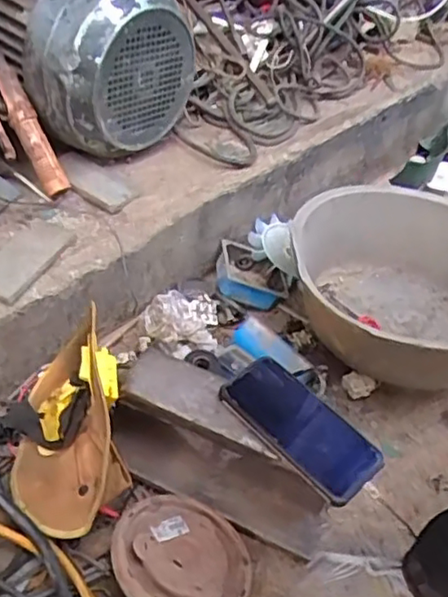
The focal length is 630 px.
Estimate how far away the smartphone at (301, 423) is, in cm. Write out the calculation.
Opposite edges: (238, 374), (364, 485)
Physical span across the view: about 17.3 cm
Span in pixels = sqrt((364 - 238)^2 + (485 - 374)^2) = 168 px
Distance = focal length * physical span / span in pixels = 630 * 17.3 / 168 = 64.9 cm
